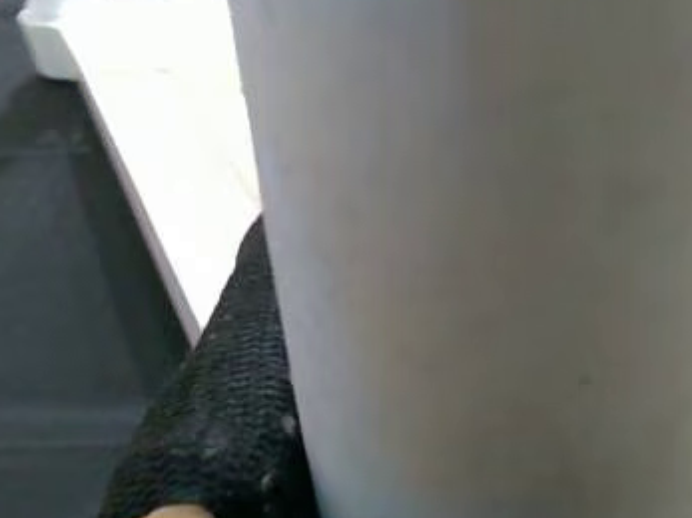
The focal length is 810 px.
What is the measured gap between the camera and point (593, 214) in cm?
5.0

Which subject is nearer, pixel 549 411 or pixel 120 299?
pixel 549 411

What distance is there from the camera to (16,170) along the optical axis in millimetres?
406

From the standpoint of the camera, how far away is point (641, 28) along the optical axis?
4.3cm

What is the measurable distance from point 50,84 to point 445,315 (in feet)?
1.552

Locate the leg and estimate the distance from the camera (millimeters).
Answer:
[579,188], 49 millimeters

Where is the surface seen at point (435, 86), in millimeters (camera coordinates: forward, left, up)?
(48, -5, 10)

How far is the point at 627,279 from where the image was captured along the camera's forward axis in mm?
52

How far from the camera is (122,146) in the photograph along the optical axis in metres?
0.351

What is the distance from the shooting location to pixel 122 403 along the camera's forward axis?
0.279m

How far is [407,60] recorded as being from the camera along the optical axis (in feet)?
0.156

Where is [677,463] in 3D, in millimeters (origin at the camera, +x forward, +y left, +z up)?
(52, -22, -13)

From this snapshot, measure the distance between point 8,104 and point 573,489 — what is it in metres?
0.469

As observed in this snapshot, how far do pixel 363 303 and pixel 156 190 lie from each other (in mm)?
282

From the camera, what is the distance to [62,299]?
32.4 centimetres

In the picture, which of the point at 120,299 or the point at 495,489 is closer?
the point at 495,489
